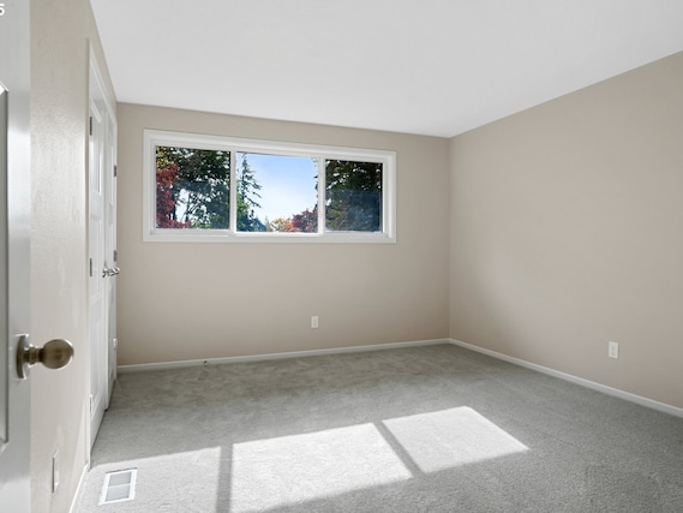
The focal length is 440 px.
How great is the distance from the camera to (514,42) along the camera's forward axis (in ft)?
9.17

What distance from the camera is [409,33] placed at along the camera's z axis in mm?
2666

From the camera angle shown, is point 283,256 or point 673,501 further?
point 283,256

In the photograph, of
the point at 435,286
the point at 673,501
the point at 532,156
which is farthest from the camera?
the point at 435,286

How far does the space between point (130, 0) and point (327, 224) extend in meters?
2.82

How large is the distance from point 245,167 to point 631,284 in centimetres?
348

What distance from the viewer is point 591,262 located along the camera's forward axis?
140 inches

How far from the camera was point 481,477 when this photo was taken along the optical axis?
7.03 feet

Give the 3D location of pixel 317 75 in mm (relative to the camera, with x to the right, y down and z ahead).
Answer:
(-181, -1352, 3271)

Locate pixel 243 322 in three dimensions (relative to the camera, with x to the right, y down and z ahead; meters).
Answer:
(-0.97, 0.65, 4.28)

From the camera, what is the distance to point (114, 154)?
3487 mm

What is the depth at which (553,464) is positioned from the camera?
2.27 m

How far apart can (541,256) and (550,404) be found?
139 cm

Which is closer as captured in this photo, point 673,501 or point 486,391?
point 673,501

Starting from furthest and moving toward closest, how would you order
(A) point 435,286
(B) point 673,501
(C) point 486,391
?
(A) point 435,286
(C) point 486,391
(B) point 673,501

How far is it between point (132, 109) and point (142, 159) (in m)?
0.44

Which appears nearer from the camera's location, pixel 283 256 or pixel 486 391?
pixel 486 391

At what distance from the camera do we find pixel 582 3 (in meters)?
2.37

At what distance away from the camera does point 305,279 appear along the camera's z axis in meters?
4.54

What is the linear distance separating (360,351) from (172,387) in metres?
2.00

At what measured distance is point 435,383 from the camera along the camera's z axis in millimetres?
3618

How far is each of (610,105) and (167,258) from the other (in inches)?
153

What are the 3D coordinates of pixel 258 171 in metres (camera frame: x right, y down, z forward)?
(-0.85, -0.87, 4.47)
